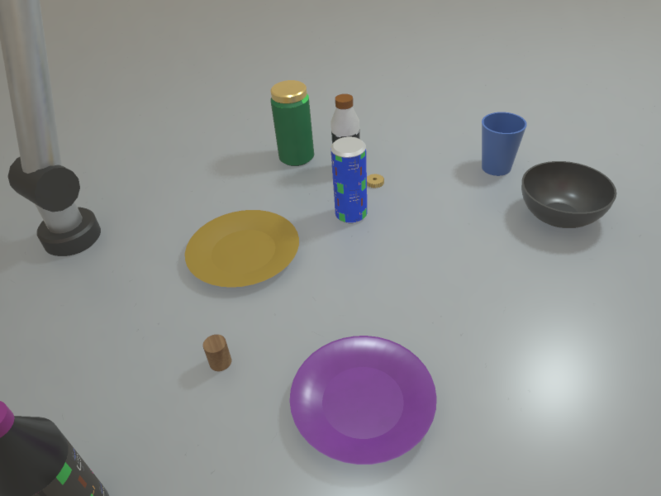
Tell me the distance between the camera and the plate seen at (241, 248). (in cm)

It's 84.4 cm away.

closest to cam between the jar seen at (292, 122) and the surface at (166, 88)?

That's the jar seen at (292, 122).

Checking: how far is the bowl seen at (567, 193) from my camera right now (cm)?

It's roughly 88.2 cm from the lens.

